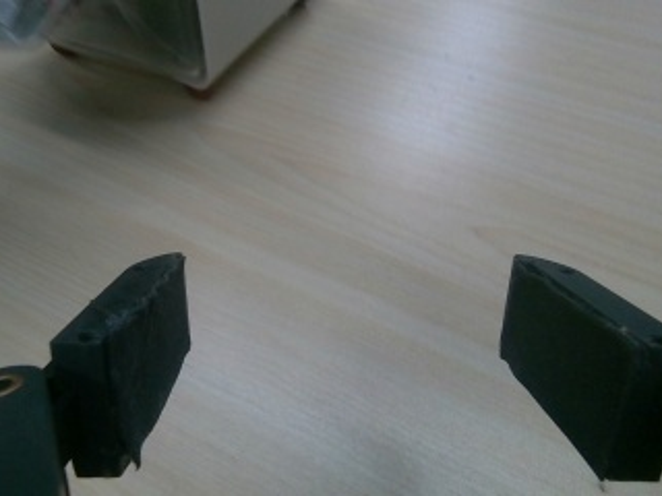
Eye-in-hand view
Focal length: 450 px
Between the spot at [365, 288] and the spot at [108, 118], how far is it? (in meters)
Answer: 0.158 m
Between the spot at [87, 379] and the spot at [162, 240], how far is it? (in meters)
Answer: 0.127 m
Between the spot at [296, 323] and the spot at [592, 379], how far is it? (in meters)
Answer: 0.108 m
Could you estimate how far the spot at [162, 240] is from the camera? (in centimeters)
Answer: 18.2 cm
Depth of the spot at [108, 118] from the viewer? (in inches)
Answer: 8.8 in
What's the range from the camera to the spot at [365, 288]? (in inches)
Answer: 7.0 in
